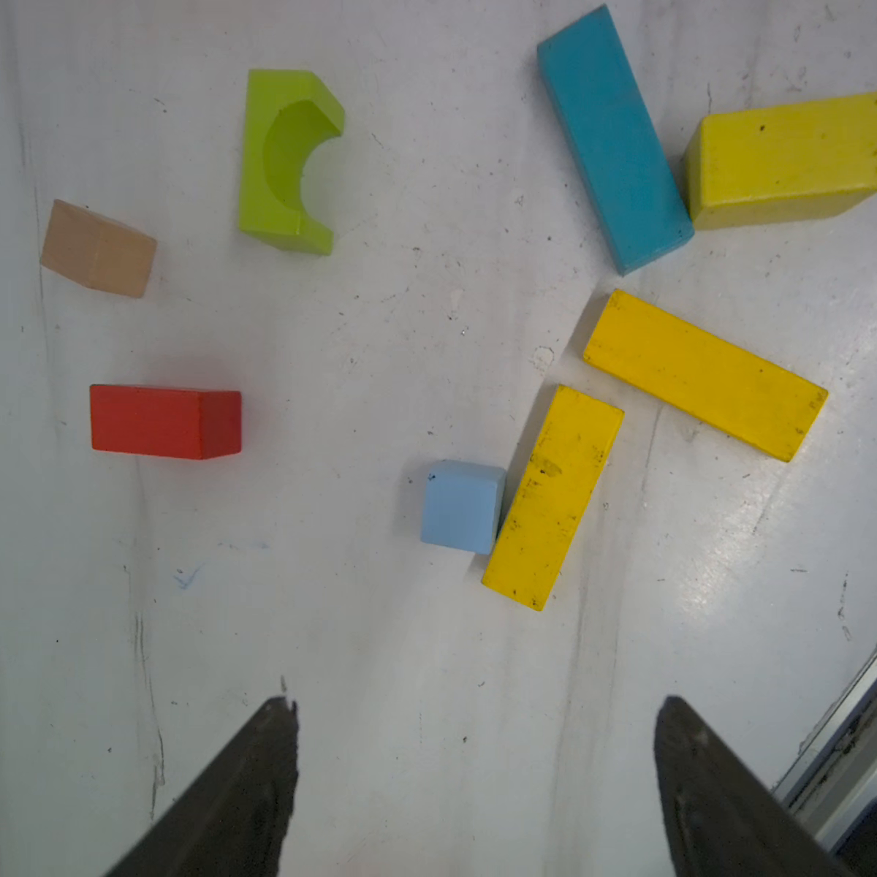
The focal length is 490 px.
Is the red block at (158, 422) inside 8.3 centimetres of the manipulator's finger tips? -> no
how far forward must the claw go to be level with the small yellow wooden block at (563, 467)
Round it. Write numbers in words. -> twelve centimetres
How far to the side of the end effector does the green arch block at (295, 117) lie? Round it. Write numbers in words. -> seven centimetres to the left
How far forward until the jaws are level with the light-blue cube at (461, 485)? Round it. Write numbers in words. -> eleven centimetres
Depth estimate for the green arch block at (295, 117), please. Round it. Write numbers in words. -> twenty centimetres
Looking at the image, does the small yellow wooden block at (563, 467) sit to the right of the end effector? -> yes
